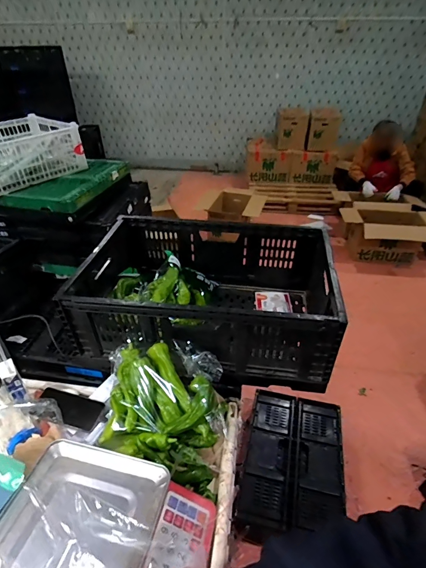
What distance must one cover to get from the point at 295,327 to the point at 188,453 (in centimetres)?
32.6

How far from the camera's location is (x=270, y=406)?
4.949 feet

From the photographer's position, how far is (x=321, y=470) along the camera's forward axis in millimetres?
1287

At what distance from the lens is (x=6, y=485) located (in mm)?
531

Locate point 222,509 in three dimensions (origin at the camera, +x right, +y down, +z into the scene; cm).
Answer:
(1.6, 40.9, 58.4)

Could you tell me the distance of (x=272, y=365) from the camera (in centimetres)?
73.3

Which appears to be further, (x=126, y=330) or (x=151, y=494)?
(x=126, y=330)

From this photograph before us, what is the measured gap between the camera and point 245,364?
74.2cm

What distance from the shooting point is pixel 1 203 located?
1.066m

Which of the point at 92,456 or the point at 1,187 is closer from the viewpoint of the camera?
the point at 92,456

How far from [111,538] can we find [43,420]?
0.309 m

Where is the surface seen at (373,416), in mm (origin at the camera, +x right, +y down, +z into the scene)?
(790, 657, 1627)

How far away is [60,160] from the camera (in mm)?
1189

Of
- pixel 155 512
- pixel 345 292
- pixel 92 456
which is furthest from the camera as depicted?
pixel 345 292

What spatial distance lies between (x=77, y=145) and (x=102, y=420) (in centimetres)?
95.9

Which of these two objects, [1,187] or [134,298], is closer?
[134,298]

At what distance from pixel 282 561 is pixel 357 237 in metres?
2.696

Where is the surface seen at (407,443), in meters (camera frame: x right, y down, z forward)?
(0.904, 0.744, 1.530)

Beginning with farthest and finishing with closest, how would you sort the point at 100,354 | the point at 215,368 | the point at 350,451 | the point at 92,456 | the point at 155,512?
the point at 350,451, the point at 100,354, the point at 215,368, the point at 92,456, the point at 155,512

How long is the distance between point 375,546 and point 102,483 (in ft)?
1.368

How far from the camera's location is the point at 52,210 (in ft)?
3.399

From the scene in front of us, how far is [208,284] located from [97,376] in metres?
0.394

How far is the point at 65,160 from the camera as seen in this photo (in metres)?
1.199
